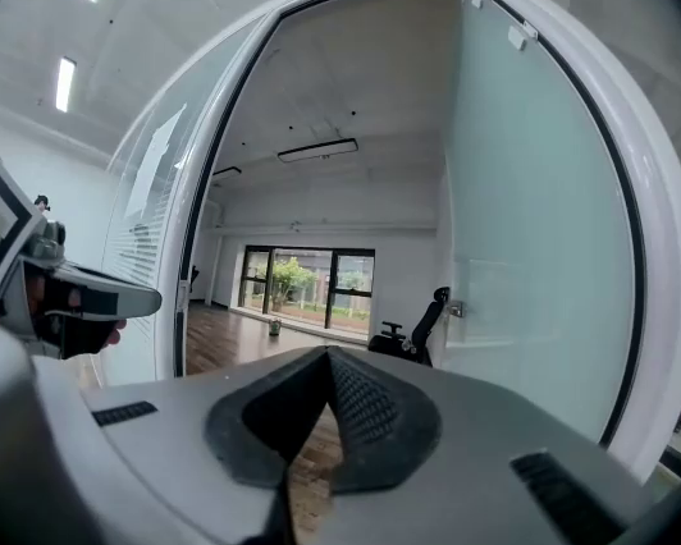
camera-to-point (369,225) distance - 3.25 m
point (251,325) distance from viewpoint - 3.78 m
farther-by point (270,196) vs point (412,305) - 1.17 m
more distant: point (339,197) or point (246,94) - point (339,197)
